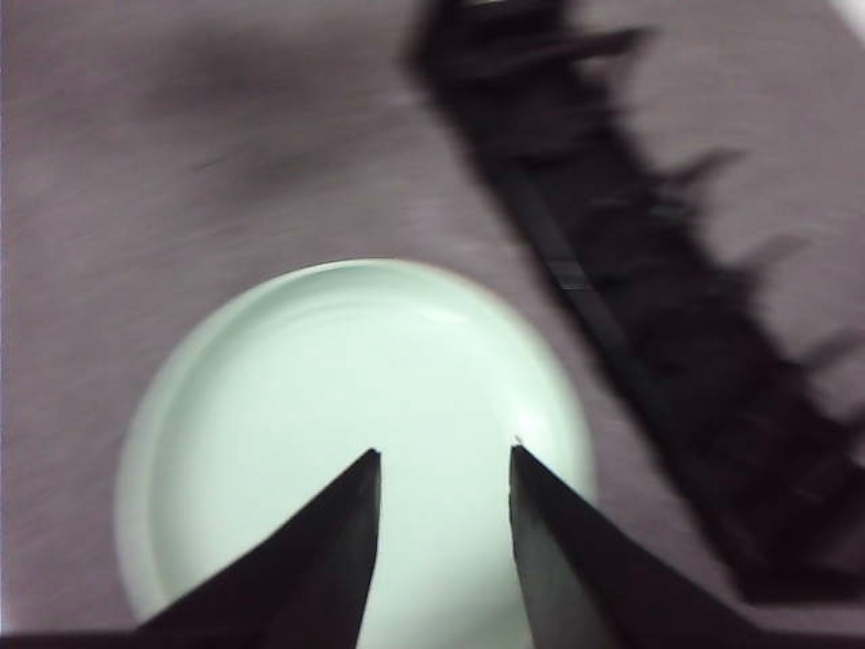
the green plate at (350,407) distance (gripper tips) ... 19.5 centimeters
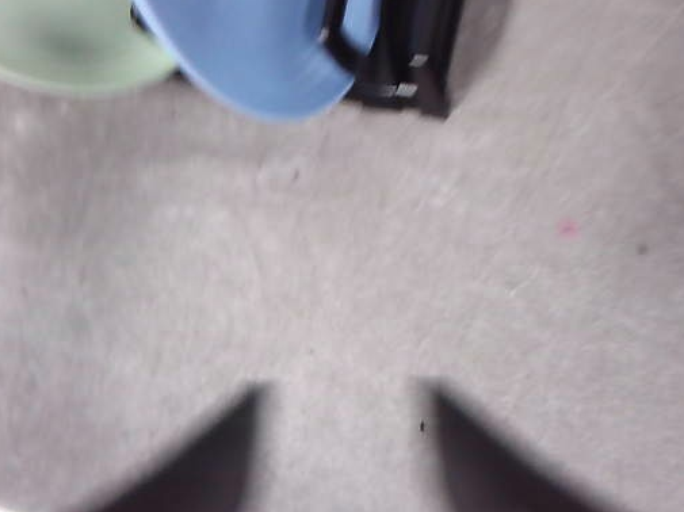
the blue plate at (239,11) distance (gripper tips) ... 20.3 centimeters
